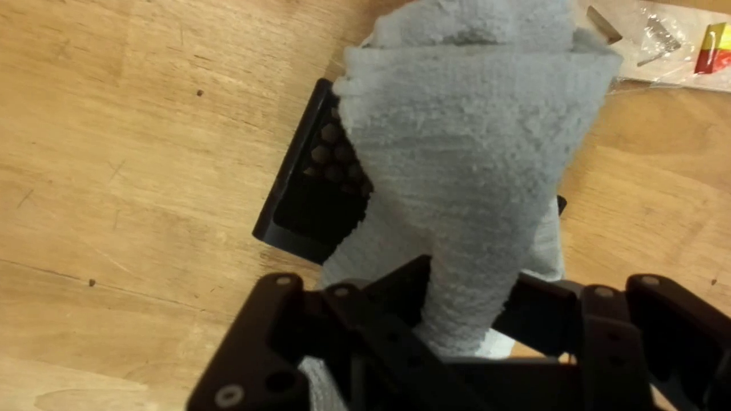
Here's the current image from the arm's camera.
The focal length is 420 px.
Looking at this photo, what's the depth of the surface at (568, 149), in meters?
0.123 meters
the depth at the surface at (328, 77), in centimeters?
30.6 centimeters
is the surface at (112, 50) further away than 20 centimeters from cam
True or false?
true
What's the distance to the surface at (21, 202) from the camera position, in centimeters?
30.4 centimeters
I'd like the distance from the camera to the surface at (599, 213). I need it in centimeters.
35.7 centimeters
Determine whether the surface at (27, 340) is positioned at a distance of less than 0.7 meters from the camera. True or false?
true
